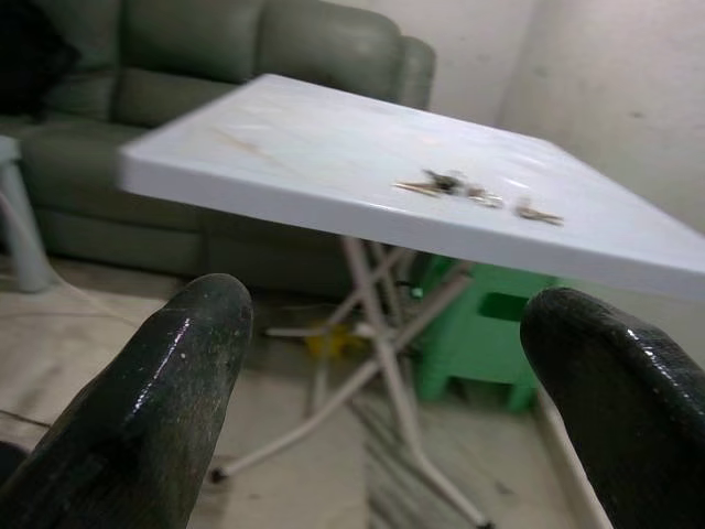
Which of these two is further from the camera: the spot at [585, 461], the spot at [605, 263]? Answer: the spot at [605, 263]
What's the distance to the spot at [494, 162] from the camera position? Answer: roughly 799mm
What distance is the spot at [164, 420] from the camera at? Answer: roughly 62mm
